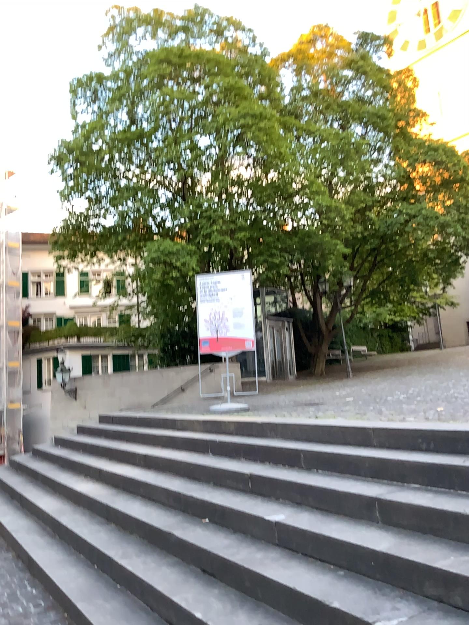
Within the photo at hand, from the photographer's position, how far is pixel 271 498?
11.9ft

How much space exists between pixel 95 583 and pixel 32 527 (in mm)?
1615

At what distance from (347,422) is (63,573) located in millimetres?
2385

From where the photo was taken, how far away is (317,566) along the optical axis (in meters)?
2.65

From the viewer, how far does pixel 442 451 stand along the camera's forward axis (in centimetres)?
325

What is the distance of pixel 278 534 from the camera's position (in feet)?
10.0

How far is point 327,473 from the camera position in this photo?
3484mm

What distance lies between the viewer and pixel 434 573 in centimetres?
220

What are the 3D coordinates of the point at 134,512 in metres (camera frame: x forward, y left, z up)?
(4.15, 0.79, -1.65)

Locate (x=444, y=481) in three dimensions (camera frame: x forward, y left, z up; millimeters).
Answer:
(2865, -1165, -968)

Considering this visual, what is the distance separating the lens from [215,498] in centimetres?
379

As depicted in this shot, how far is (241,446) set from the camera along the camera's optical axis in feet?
15.4

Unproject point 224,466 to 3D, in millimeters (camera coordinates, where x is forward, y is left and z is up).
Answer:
(4359, 73, -1349)

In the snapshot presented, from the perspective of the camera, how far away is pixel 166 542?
11.8 feet
